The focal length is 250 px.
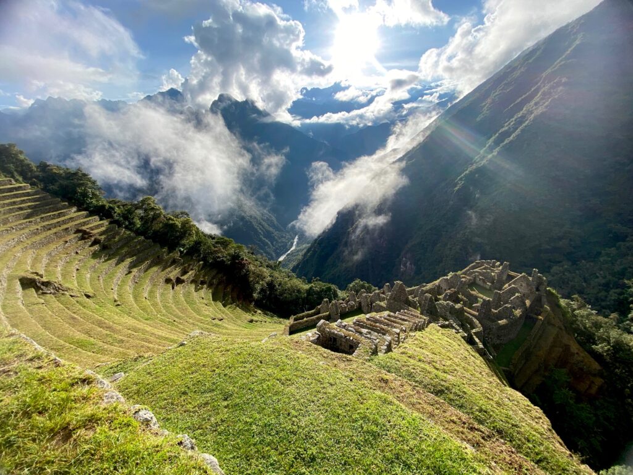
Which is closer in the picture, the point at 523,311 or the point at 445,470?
the point at 445,470

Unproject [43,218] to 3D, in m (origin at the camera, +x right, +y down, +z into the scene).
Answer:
(-35.89, -2.45, 33.19)

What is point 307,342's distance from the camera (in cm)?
1282

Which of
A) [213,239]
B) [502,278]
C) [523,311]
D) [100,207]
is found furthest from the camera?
[213,239]

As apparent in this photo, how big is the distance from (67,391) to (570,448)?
97.0 feet

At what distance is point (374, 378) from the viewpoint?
9.78 meters

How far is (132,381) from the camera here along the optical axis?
9.77 m

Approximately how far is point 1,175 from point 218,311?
4308cm

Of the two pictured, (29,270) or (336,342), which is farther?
(29,270)

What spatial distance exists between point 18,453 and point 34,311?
2099 cm

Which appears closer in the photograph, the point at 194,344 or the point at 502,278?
the point at 194,344

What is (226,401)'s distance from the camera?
818cm

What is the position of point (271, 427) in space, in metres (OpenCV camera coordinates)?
(-1.26, 5.35, 7.14)

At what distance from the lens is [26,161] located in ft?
155

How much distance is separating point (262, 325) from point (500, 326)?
27.1 m

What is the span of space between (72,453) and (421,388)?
10.3 metres

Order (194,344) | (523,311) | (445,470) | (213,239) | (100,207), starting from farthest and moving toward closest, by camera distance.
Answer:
(213,239)
(100,207)
(523,311)
(194,344)
(445,470)

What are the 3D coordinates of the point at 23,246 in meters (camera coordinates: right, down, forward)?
(-31.44, 1.05, 27.16)

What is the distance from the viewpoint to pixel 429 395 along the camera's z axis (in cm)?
958

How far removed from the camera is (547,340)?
2649 centimetres

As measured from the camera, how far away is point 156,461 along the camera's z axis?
4959 mm

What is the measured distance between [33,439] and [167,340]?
50.2 feet

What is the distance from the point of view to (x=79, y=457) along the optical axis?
460 cm
